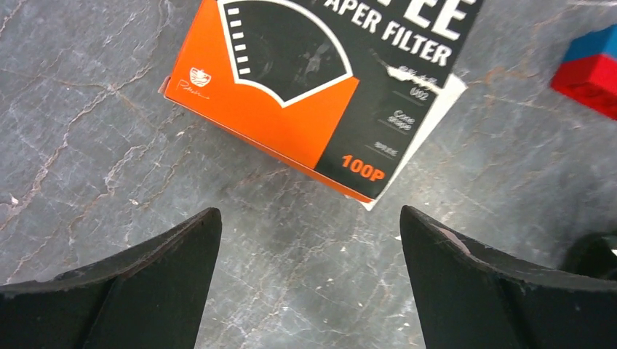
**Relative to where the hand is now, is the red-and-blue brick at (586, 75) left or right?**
Right

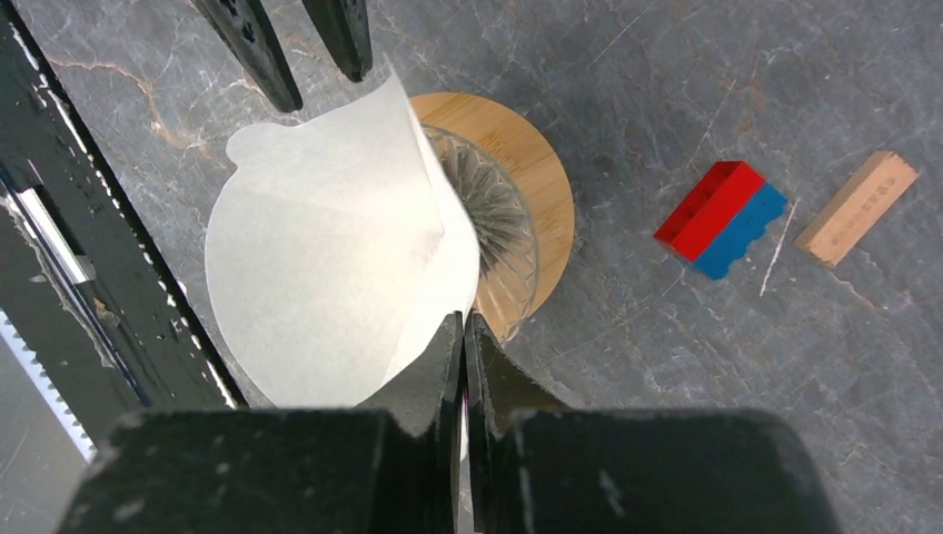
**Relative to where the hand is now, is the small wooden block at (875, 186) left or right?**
Right

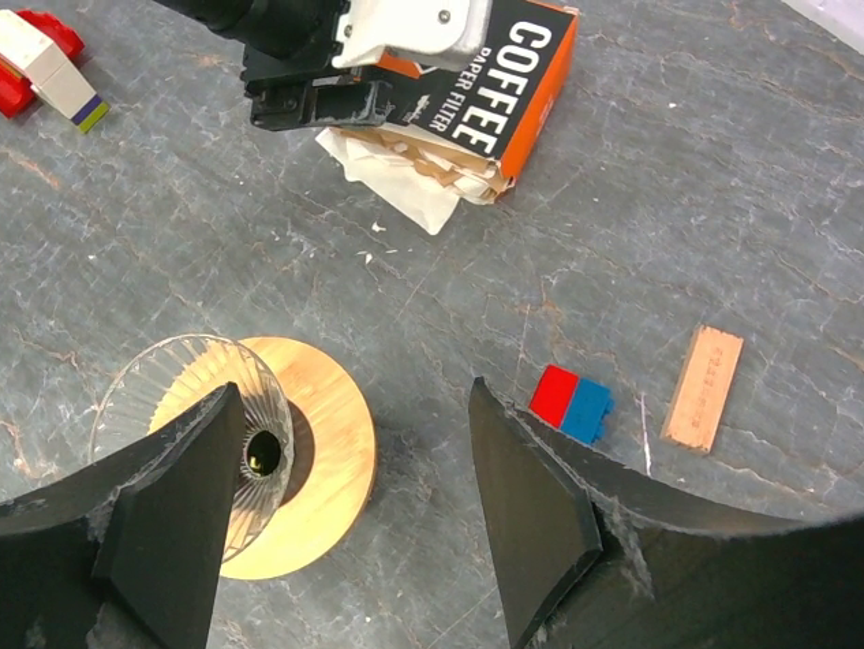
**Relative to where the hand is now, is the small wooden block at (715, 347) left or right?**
Right

